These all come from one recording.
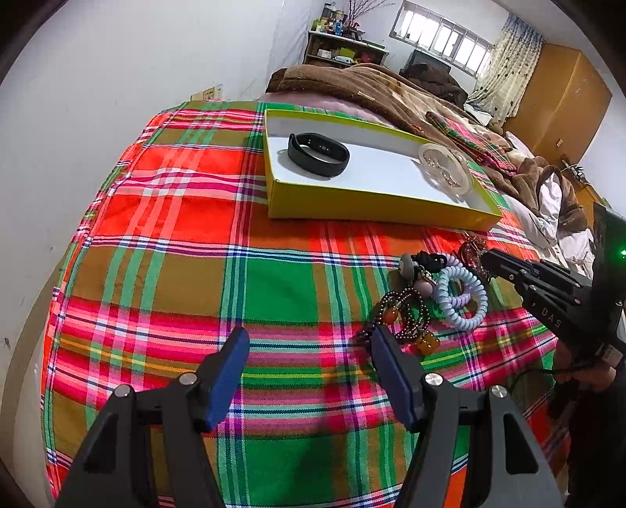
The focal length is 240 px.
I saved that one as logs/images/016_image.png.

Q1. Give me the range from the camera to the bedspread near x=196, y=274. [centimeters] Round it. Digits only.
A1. 14

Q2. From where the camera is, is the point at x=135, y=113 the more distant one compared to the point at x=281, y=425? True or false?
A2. true

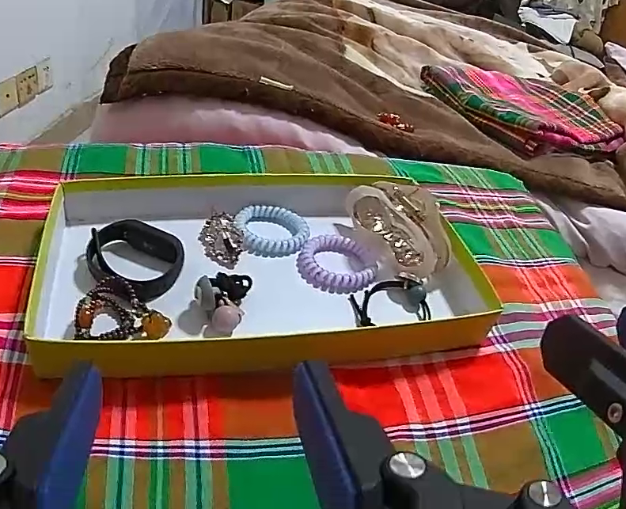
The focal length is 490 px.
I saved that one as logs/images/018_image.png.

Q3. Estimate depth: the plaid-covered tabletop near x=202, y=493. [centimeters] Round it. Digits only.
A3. 20

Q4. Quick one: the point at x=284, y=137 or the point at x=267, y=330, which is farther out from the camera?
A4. point at x=284, y=137

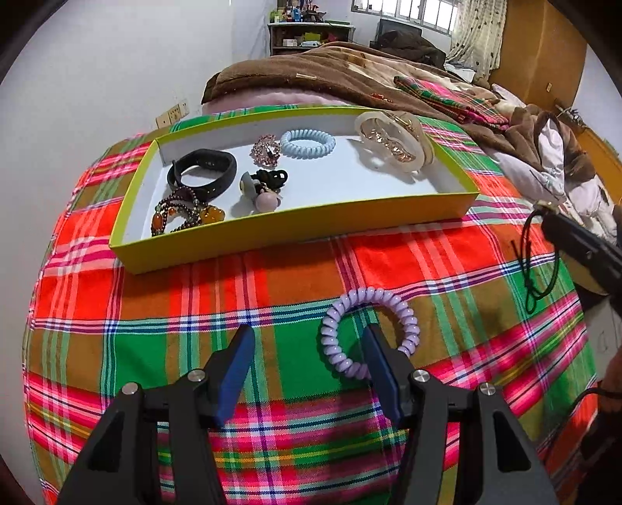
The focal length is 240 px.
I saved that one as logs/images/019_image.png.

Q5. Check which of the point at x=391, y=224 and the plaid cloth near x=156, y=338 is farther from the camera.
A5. point at x=391, y=224

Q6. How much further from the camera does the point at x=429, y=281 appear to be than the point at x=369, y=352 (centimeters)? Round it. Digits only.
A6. 4

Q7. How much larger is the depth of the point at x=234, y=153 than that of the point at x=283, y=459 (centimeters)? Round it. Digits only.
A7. 12

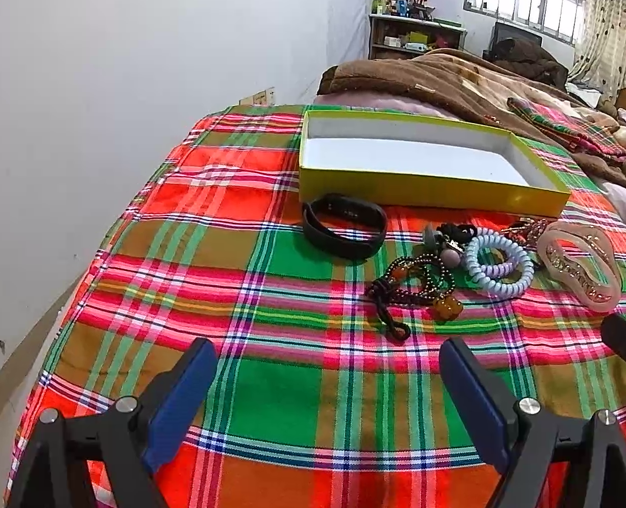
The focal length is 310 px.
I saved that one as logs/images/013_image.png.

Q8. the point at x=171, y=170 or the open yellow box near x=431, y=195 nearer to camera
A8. open yellow box near x=431, y=195

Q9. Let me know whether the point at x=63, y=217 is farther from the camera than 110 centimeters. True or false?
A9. false

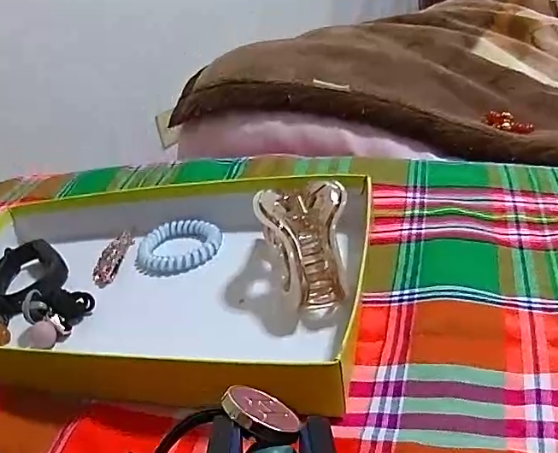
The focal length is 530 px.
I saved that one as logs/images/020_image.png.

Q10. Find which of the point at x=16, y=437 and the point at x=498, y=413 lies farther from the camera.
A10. point at x=16, y=437

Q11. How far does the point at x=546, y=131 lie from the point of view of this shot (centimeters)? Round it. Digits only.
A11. 49

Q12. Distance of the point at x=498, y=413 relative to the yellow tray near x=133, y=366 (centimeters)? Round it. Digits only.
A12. 15

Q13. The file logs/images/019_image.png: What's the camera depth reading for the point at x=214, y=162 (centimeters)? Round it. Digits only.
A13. 19

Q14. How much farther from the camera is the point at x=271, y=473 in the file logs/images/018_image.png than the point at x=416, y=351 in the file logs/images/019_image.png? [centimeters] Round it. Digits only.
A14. 10

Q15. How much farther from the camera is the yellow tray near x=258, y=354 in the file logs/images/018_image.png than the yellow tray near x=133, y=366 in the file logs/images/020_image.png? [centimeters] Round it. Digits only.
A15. 4

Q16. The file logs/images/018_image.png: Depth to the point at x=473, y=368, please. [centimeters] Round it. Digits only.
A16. 29

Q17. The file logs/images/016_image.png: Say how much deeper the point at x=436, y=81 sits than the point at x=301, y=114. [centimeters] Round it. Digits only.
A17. 124

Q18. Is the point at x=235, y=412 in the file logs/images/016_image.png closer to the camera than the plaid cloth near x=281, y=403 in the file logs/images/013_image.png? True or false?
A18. true

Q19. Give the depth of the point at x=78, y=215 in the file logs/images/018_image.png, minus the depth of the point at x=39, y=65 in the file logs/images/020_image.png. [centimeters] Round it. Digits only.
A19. -69

